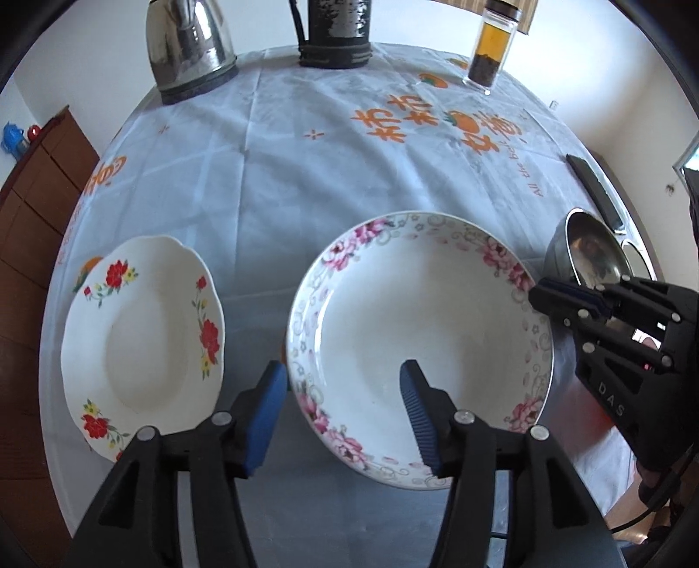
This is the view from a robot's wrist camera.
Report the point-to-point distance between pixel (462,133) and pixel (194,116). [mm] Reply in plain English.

The straight-line distance between pixel (462,133) and pixel (194,116) is 377 mm.

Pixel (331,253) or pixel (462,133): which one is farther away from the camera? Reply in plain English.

Of pixel (331,253) and pixel (462,133), the more remote from the camera is pixel (462,133).

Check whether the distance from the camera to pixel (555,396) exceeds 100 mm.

Yep

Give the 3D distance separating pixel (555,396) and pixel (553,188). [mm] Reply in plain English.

The Euclidean distance from pixel (555,396) to pixel (553,188) measures 271 mm.

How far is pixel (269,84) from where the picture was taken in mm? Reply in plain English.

Pixel (269,84) is at a depth of 310 mm.

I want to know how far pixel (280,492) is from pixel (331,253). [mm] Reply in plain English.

Pixel (280,492) and pixel (331,253) are 161 mm apart.

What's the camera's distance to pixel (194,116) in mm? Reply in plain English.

The camera is separated from pixel (194,116) by 281 mm.

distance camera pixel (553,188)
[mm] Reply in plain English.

Seen from the camera, pixel (553,188) lies at a depth of 253 mm.

